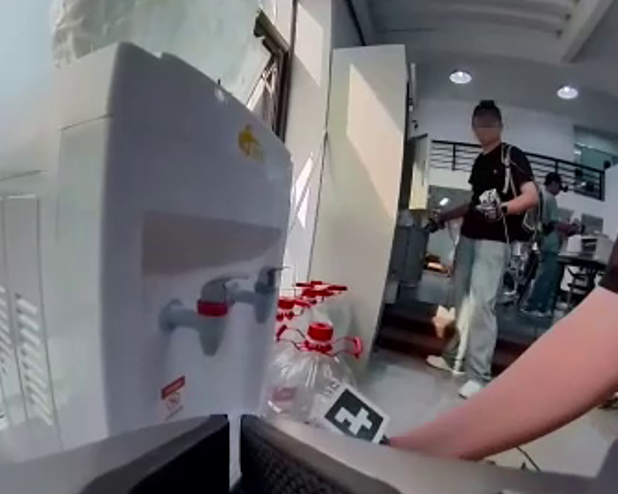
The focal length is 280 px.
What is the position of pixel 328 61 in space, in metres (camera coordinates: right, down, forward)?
(0.158, -1.090, 1.562)

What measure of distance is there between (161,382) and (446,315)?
267.6 cm

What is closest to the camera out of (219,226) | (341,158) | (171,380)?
(171,380)

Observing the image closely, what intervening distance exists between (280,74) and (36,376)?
1.86 meters

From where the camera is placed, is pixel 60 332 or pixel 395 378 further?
pixel 395 378

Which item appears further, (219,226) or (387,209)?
(387,209)

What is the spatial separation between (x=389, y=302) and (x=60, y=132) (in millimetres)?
2459

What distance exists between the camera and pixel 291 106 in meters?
1.62

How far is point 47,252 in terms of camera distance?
0.13 meters

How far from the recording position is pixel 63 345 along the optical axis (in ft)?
0.43

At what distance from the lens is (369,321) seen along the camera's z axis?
1525 millimetres

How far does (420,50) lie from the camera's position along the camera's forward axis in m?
2.51

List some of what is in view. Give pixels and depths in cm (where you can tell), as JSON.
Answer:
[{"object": "person", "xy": [483, 245]}, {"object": "dispenser", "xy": [163, 245], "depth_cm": 16.0}]

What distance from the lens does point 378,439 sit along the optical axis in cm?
24.2

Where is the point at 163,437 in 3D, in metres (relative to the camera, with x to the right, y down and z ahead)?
(-0.044, 0.062, 0.069)

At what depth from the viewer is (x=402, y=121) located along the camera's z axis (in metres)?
1.46

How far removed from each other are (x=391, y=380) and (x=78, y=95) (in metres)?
1.80

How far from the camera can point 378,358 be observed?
186.6 centimetres
